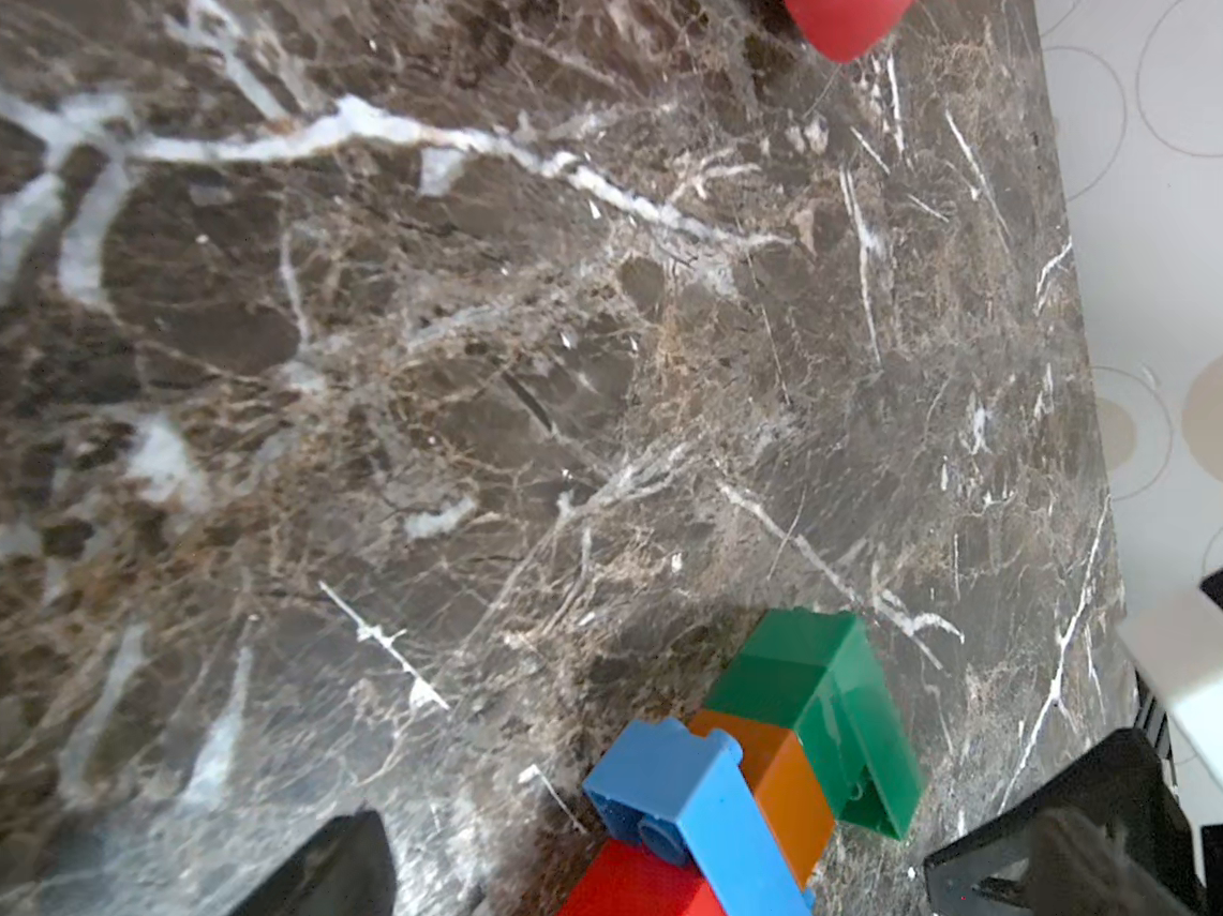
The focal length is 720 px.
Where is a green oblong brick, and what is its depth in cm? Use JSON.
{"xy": [800, 679], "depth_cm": 18.9}
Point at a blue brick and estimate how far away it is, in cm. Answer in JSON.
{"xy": [671, 796], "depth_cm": 15.2}
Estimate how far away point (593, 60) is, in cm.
18.6
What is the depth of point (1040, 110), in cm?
46.3
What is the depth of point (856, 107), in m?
0.29
